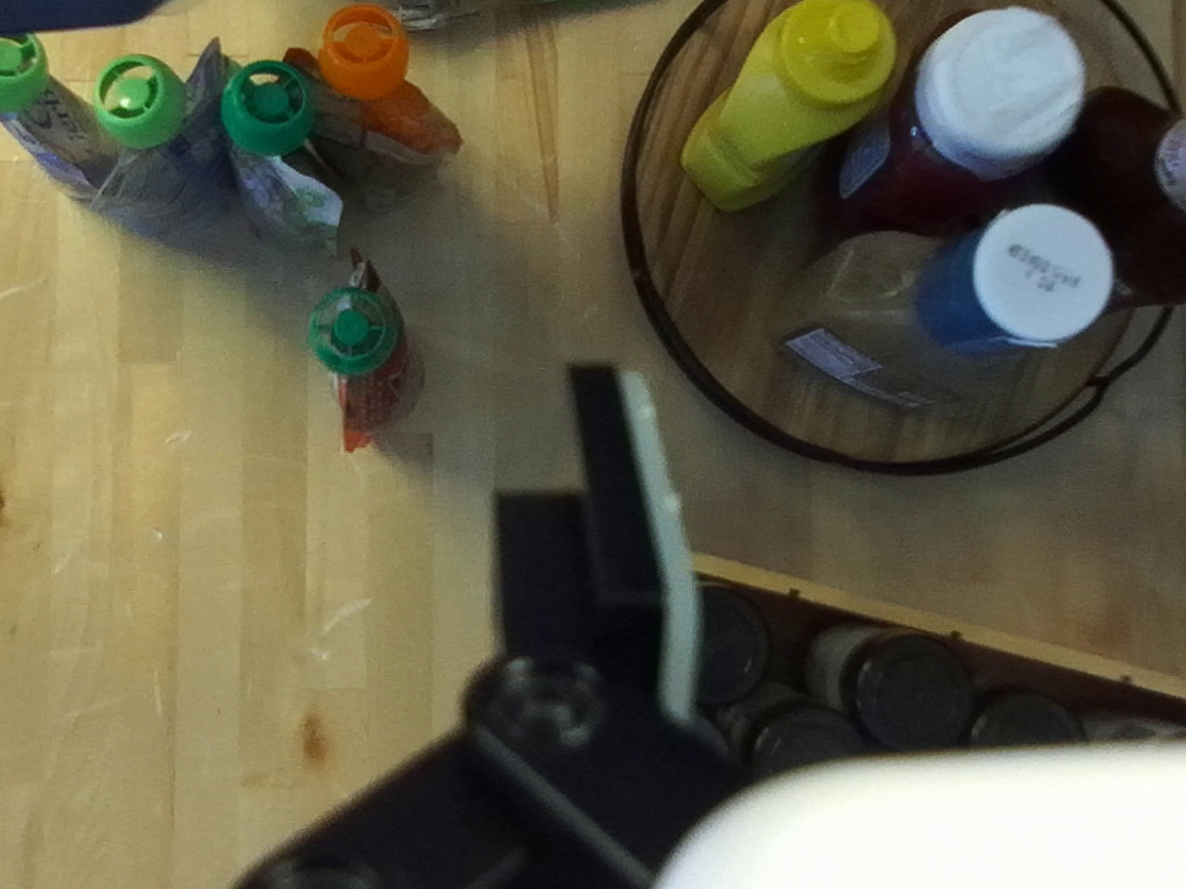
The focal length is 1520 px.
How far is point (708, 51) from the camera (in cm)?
67.2
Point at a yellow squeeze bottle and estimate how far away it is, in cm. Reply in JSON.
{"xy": [805, 91], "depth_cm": 52.9}
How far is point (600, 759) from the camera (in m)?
0.108
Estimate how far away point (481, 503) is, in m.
0.677
